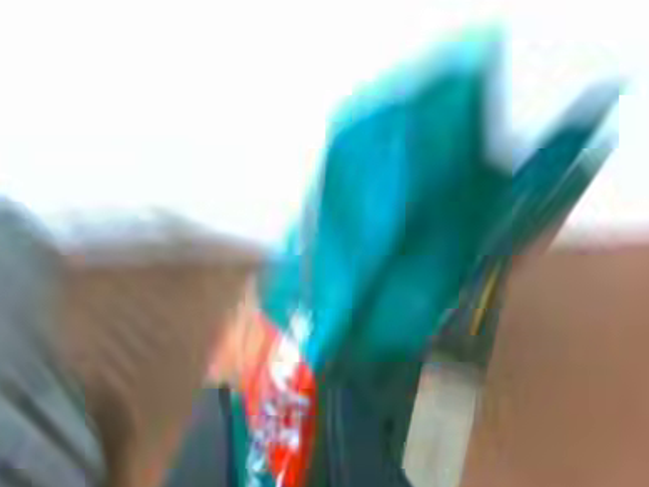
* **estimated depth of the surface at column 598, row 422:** 518 mm
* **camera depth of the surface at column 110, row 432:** 505 mm
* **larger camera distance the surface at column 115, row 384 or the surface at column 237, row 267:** the surface at column 237, row 267
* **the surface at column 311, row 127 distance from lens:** 489 mm
